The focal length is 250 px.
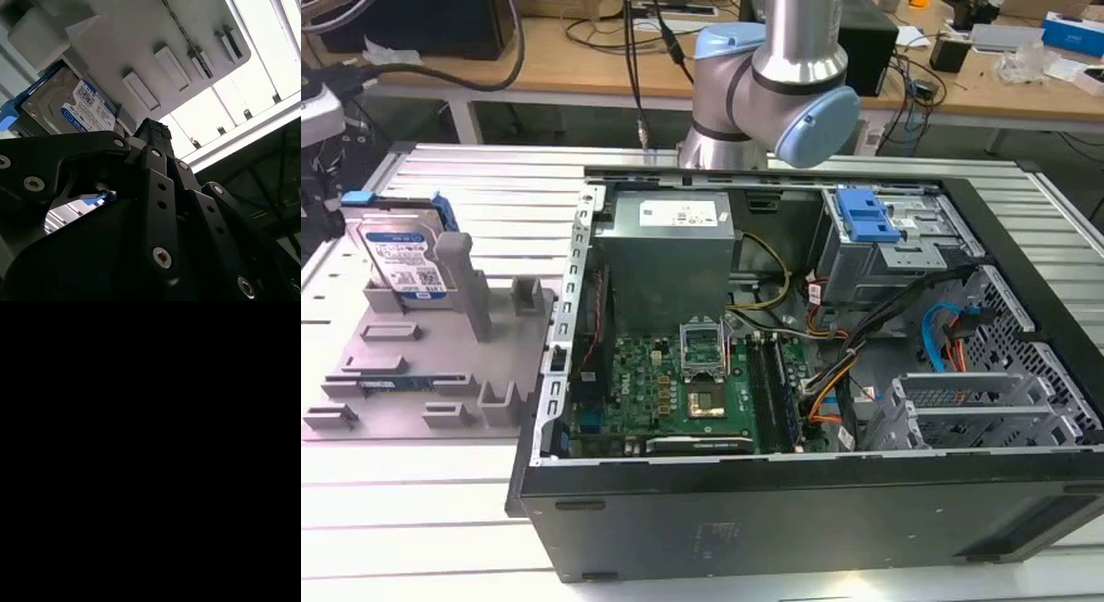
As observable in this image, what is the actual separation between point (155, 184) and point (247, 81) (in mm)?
274

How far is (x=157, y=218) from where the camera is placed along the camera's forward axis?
2.97 inches

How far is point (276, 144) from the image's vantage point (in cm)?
131.0

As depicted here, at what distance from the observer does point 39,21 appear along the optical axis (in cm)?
14.5

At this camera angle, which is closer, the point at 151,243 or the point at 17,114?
the point at 151,243

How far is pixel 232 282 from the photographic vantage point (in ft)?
0.216

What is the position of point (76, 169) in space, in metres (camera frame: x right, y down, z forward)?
(-0.030, 0.008, 0.098)

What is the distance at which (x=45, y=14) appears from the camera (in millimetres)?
149

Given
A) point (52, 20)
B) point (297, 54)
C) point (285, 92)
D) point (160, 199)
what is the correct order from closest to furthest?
point (160, 199), point (52, 20), point (297, 54), point (285, 92)

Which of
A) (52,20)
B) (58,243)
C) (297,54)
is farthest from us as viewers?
(297,54)

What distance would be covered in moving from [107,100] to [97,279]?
0.869ft

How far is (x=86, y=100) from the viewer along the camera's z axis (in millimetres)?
252

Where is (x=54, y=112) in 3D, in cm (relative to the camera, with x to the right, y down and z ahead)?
(-7.5, -3.0, 19.2)

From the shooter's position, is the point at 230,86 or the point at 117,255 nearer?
the point at 117,255

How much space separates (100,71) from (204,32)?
126 mm

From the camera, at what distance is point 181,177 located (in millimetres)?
117

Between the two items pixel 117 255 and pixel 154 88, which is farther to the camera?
pixel 154 88

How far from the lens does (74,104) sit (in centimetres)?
22.6

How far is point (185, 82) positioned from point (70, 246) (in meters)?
0.266

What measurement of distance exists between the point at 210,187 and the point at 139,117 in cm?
22.5

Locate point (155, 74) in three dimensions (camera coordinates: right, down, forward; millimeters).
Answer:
(6, -91, 298)

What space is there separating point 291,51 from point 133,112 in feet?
0.661

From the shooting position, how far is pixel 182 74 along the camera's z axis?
292 mm
